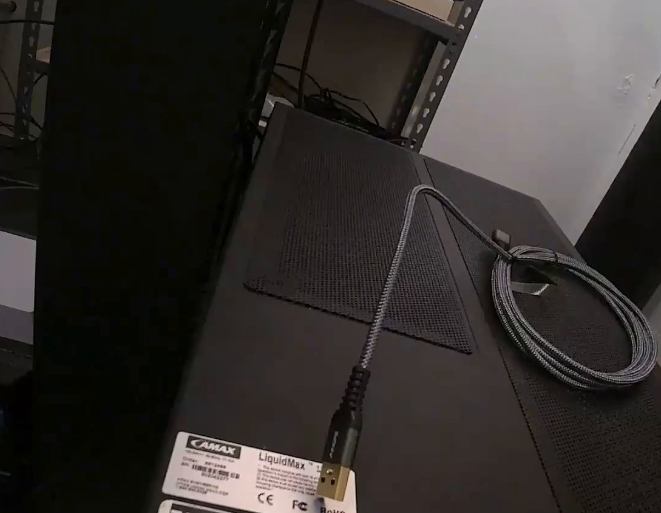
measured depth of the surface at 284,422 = 9 inches
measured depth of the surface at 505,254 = 19 inches
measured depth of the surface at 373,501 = 8 inches
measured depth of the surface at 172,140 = 18 inches
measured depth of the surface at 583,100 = 68 inches
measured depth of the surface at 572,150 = 71 inches
